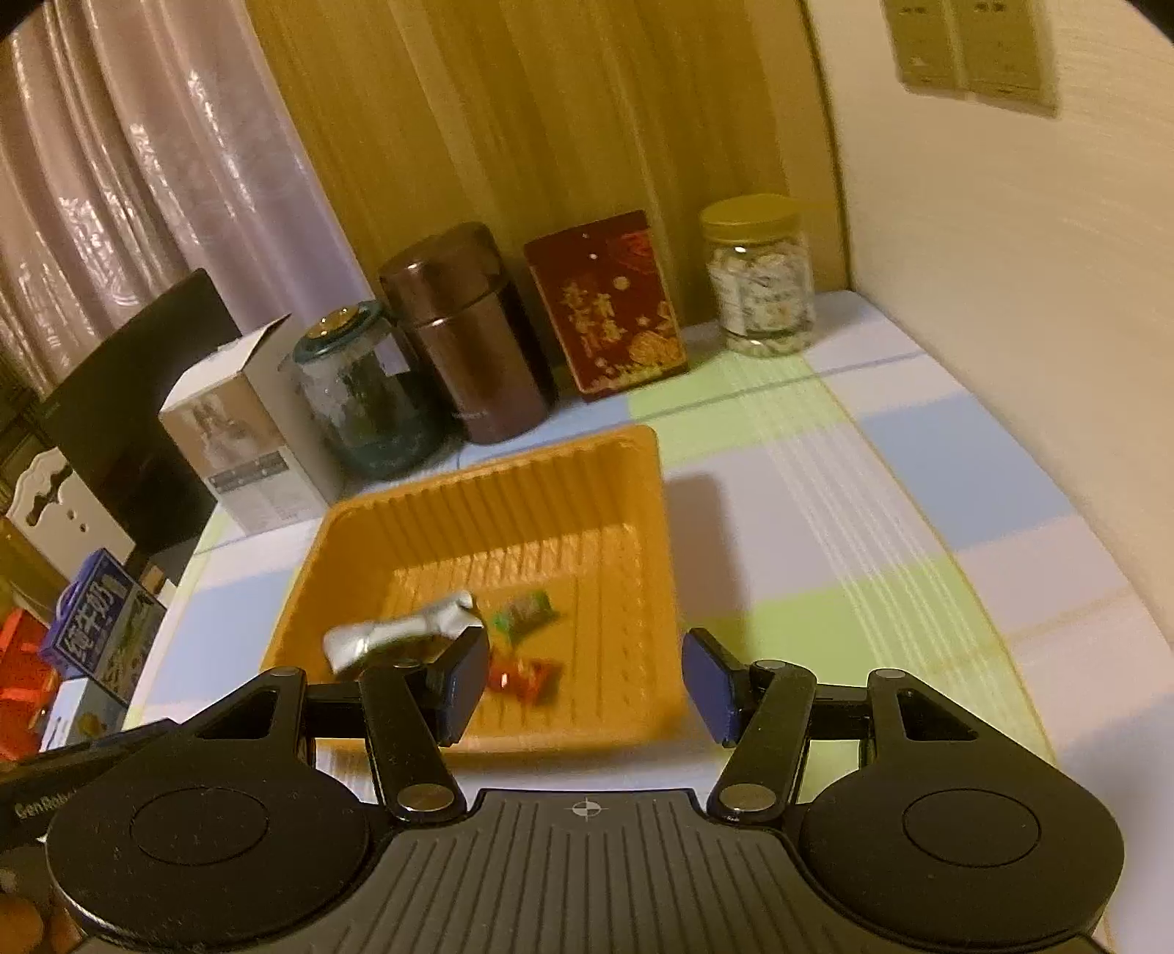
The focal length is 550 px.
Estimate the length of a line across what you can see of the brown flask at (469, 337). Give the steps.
True span ≈ 10.0 cm
Endpoints: (423, 358), (524, 313)
Span in pixels = √((524 − 423)² + (358 − 313)²) = 111 px
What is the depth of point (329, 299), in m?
1.303
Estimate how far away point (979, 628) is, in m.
0.250
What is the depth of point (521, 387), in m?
0.498
